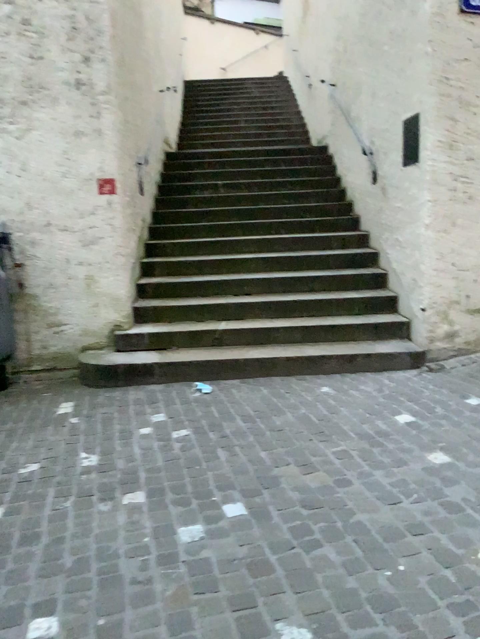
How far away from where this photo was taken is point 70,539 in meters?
2.23

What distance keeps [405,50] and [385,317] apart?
2.18m

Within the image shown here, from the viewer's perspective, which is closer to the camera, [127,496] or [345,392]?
[127,496]

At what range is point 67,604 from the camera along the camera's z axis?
1869 millimetres

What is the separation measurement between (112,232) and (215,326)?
1.17m

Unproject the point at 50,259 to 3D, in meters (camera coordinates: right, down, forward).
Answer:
(-1.57, -0.44, 4.40)

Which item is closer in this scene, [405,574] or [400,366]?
[405,574]

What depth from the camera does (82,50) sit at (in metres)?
4.24

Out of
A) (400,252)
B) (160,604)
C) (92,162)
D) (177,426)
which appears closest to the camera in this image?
(160,604)

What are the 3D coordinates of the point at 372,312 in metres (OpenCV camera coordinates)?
(1.17, 0.00, 4.64)

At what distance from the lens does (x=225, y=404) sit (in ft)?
11.7

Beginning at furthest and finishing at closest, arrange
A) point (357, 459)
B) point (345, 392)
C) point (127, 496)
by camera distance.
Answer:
1. point (345, 392)
2. point (357, 459)
3. point (127, 496)

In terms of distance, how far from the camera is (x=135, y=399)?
3.73 meters

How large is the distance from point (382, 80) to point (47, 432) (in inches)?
157

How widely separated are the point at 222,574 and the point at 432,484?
43.3 inches

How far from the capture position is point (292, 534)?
2172mm

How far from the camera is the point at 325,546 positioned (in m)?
2.09

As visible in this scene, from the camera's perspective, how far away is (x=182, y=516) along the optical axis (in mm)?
2332

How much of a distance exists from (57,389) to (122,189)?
1.75 metres

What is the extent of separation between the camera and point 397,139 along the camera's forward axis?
178 inches

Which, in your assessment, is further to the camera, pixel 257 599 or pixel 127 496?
pixel 127 496

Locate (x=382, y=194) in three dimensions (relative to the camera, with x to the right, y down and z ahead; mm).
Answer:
(1340, -1101, 4934)

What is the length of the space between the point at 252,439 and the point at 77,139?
2.85 metres
